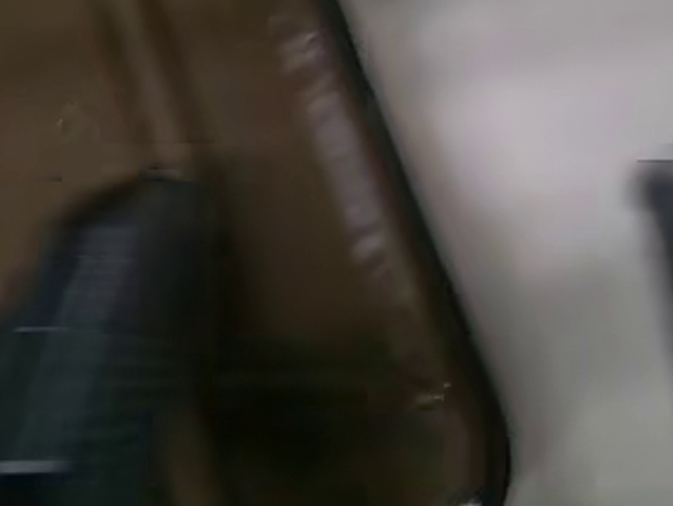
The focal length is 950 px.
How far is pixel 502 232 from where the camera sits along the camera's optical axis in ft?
0.342

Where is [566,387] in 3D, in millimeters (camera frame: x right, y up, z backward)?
(23, -13, -99)

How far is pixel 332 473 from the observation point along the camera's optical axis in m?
0.097

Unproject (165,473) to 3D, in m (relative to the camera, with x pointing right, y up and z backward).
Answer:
(-0.016, -0.021, -0.092)

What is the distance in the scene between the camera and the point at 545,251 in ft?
0.341

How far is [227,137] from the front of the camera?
106mm

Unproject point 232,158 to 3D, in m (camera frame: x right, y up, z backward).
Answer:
(-0.012, 0.011, -0.105)

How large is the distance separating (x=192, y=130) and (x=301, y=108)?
1.3 centimetres

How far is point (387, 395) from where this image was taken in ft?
0.323

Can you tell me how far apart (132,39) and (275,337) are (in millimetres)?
39

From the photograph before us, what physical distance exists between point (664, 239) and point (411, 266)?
2.6 cm

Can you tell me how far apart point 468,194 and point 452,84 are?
0.014 metres

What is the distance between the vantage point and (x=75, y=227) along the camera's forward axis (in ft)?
0.280

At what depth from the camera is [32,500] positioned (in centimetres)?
6.2

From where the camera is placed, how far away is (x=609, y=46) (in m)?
0.112

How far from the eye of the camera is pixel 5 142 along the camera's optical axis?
107mm

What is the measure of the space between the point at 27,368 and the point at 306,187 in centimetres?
4.5

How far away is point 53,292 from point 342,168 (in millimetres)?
40
